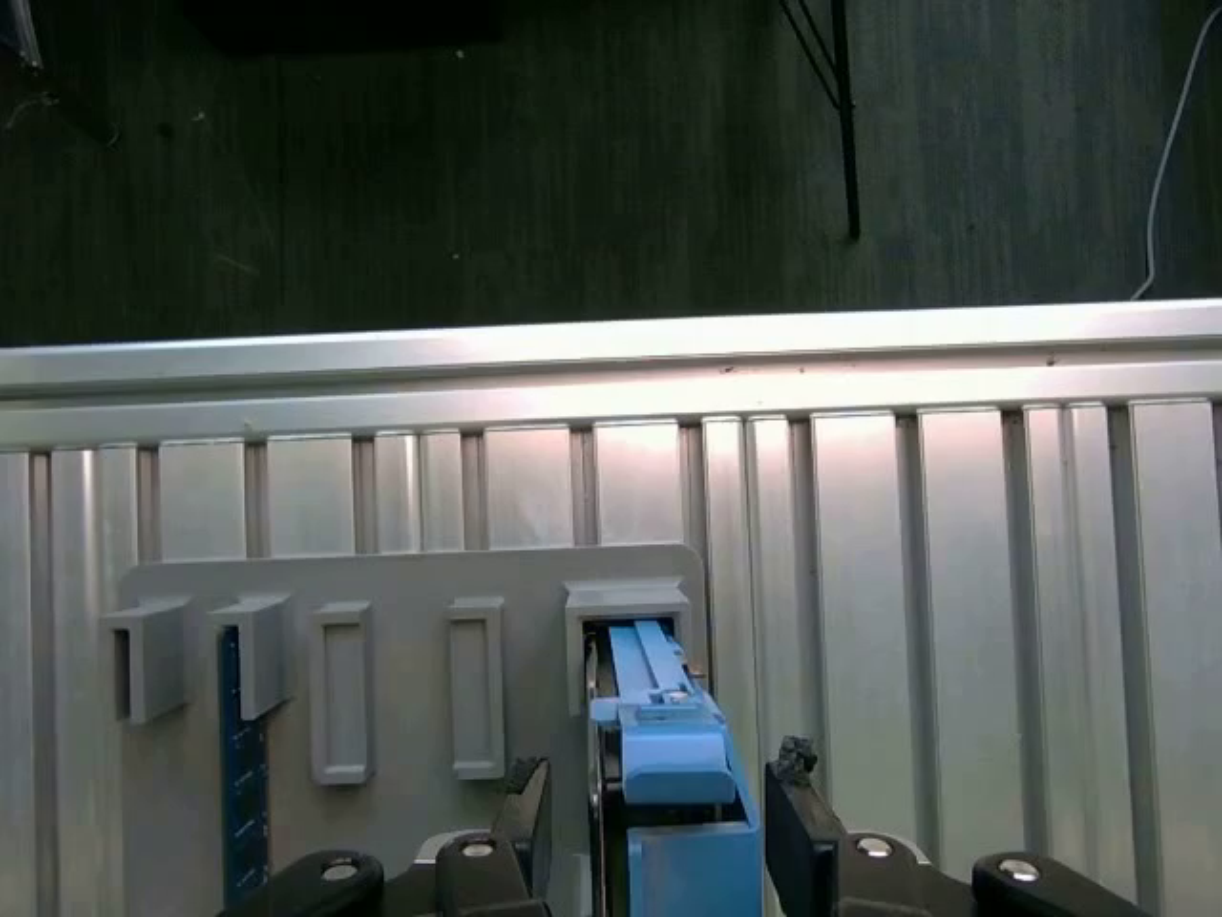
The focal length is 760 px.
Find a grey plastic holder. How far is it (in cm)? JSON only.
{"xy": [149, 644], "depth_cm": 24.5}
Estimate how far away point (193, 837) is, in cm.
26.2
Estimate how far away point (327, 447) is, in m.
0.273
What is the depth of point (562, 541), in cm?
27.2
